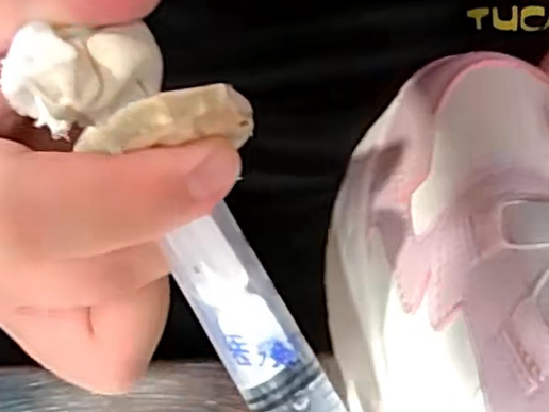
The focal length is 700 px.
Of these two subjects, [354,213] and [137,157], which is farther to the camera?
[354,213]

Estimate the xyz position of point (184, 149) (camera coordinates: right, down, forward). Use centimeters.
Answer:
(-1.6, -1.0, 12.8)

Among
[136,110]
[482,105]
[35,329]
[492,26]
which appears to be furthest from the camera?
[492,26]

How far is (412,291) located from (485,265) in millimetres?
21

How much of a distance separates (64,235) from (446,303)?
78mm

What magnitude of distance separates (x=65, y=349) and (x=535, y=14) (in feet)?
0.667

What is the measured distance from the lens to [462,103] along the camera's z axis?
0.628 ft

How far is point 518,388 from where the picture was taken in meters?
0.119

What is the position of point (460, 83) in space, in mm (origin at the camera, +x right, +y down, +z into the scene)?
(53, -35, 195)

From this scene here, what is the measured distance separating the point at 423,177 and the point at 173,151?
0.247 ft

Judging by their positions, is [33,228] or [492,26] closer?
[33,228]

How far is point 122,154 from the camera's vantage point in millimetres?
126

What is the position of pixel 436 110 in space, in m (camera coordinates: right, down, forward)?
(0.045, -0.026, 0.189)

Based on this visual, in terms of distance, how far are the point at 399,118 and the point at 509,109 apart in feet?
0.101

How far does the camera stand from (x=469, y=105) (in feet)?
0.626

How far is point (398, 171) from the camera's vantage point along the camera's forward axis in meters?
0.184

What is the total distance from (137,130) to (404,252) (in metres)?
0.074

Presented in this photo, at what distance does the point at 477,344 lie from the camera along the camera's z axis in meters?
0.134

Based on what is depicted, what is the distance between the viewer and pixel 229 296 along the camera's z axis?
142 millimetres

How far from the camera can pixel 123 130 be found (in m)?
0.125

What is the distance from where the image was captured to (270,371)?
5.45 inches

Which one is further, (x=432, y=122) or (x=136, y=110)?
(x=432, y=122)

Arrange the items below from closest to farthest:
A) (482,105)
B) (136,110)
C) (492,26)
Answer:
(136,110) < (482,105) < (492,26)
